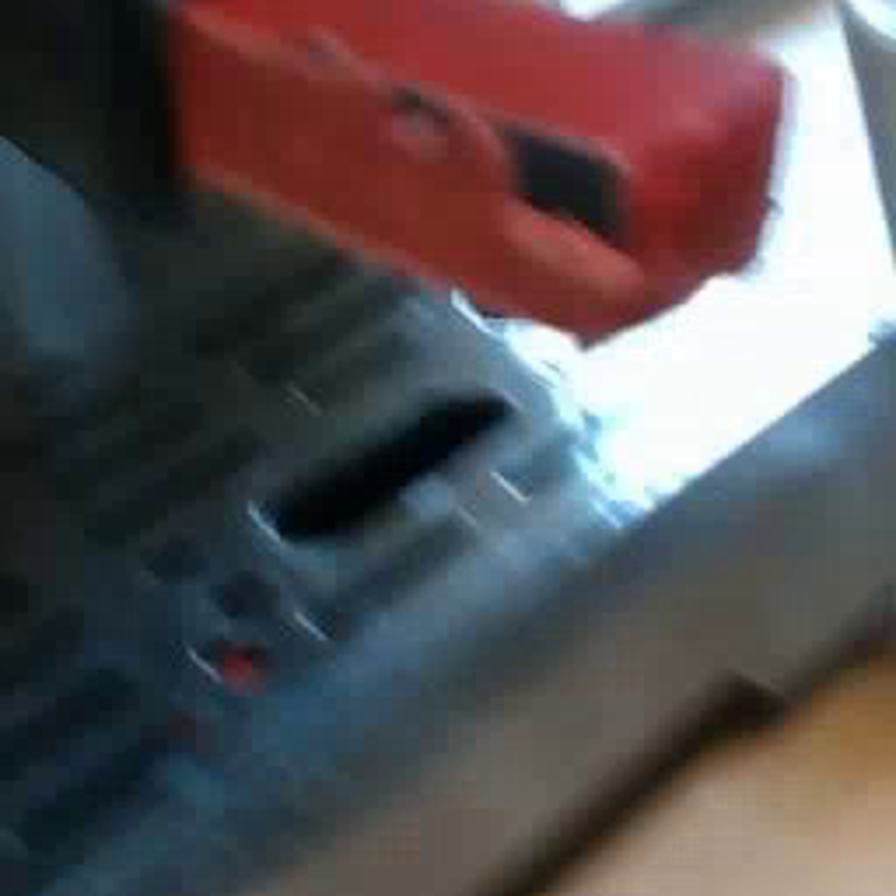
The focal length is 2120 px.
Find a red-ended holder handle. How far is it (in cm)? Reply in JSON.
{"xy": [558, 166], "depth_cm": 14.6}
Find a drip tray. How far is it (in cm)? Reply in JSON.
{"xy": [43, 796], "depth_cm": 30.7}
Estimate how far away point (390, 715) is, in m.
0.317
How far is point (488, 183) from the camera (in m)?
0.151
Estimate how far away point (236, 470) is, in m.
0.375
